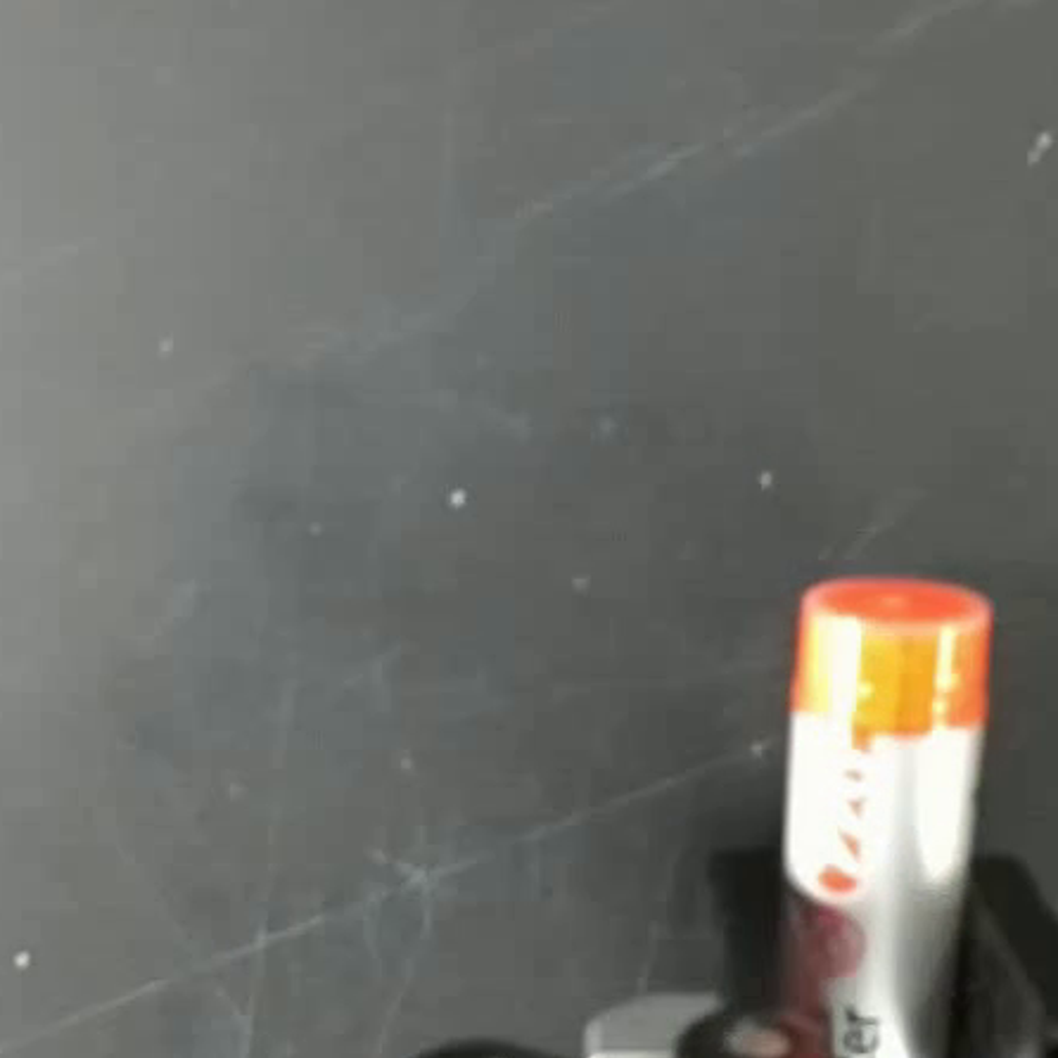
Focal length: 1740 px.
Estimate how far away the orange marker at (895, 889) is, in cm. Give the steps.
Physical size ~ 1.6 cm
Opposite edges: (789, 880), (962, 896)
Size in the image = sqrt((962 - 789)**2 + (896 - 880)**2) = 174 px
Depth = focal length * physical size / size in the image = 1740 * 1.6 / 174 = 16.0 cm
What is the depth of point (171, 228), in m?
0.157
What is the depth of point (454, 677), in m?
0.170
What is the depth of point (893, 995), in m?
0.160
